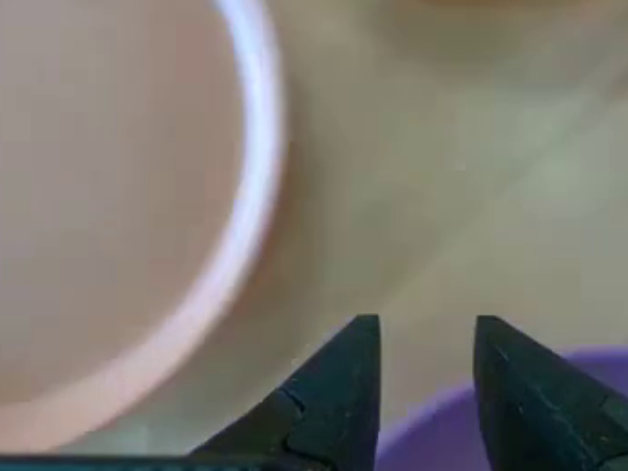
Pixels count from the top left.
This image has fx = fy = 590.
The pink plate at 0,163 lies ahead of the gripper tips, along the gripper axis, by 6.4 cm.
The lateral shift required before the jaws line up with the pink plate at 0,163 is 11.8 cm left.
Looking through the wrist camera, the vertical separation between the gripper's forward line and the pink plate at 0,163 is 2.0 cm up.
